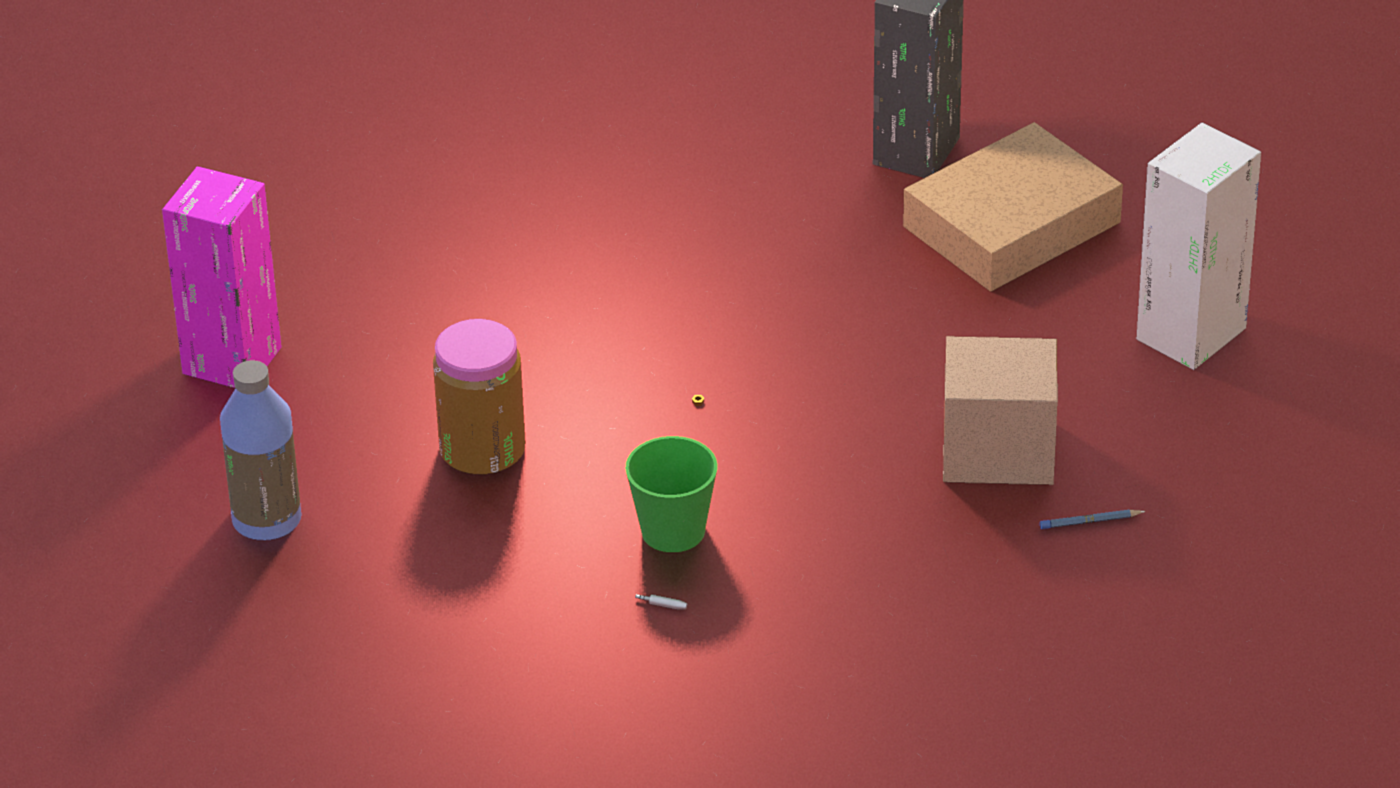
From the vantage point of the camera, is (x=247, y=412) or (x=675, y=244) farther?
(x=675, y=244)

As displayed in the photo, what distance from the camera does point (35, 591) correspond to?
3764mm

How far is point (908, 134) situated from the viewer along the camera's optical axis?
415.8 centimetres

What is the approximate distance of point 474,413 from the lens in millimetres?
3815

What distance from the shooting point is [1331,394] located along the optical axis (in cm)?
393.3

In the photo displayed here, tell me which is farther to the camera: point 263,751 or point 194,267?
point 194,267

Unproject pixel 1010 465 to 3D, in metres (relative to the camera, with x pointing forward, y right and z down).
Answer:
(3.834, 0.276, 0.063)

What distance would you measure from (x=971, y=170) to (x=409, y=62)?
23.89 inches

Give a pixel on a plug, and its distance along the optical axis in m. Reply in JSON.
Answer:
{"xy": [663, 601], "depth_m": 3.731}

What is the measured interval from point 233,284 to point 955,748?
79.5 cm

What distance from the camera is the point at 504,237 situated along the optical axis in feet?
13.537

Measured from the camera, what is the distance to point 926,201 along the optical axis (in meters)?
4.082

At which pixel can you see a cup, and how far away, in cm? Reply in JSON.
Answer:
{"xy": [672, 490], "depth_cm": 381.6}

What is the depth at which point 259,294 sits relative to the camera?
3931mm

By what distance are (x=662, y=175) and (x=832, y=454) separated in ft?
1.441

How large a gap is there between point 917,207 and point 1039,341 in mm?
297

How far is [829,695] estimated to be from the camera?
3.651 m

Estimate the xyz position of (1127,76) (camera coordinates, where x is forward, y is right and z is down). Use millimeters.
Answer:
(4304, 426, -316)
